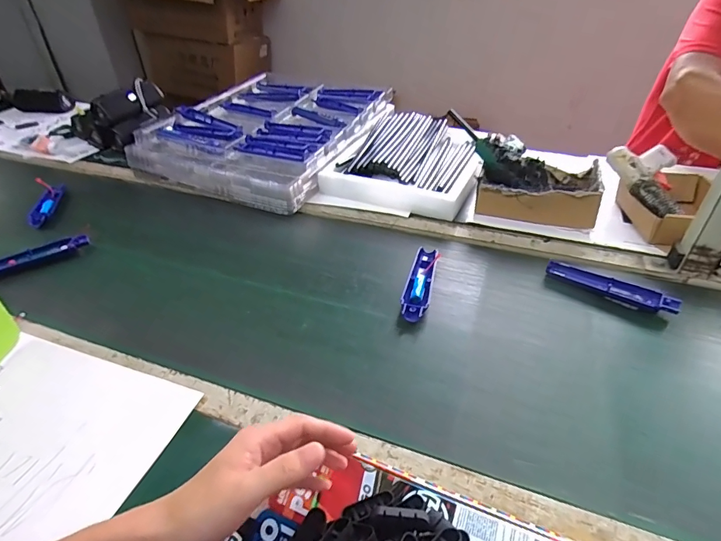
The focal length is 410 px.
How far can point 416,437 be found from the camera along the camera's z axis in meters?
0.46

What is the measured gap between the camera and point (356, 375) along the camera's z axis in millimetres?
519

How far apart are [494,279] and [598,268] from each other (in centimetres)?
17.7

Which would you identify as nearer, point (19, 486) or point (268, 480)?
point (268, 480)

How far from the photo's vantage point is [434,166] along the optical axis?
0.90 m

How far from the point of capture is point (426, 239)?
0.73 m

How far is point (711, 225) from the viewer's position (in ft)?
1.92

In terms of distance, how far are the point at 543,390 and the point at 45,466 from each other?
541mm

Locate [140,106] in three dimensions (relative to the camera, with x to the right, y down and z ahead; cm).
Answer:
(-57.5, -42.9, 107.9)

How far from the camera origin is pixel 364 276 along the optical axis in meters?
0.66

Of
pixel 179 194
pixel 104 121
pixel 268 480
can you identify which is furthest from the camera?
pixel 104 121

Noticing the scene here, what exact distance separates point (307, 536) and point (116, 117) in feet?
3.55

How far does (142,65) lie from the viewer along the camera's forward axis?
2.43m

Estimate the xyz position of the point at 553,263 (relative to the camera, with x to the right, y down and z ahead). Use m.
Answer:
(0.300, -0.011, 0.642)

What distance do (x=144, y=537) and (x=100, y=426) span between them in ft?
0.75

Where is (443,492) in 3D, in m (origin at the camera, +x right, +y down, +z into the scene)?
(0.076, 0.203, 0.378)

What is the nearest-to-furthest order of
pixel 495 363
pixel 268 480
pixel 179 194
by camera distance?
pixel 268 480
pixel 495 363
pixel 179 194

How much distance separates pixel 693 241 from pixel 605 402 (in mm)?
320

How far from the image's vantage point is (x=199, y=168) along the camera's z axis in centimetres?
87.8

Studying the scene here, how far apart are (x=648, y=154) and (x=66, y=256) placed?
3.592 feet

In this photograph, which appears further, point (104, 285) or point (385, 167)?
point (385, 167)

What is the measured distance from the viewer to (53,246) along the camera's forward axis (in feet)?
2.35
